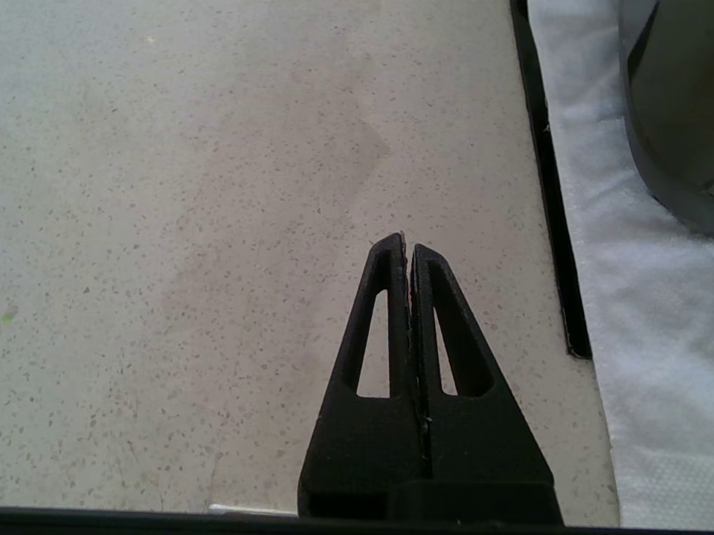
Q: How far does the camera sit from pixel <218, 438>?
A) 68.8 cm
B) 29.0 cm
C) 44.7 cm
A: B
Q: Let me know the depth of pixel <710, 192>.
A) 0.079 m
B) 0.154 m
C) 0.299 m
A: C
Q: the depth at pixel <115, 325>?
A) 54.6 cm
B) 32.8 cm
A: B
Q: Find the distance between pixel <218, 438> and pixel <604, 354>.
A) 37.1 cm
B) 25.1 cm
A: B
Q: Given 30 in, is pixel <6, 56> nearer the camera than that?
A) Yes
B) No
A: A
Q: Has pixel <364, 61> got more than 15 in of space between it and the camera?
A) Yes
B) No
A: A
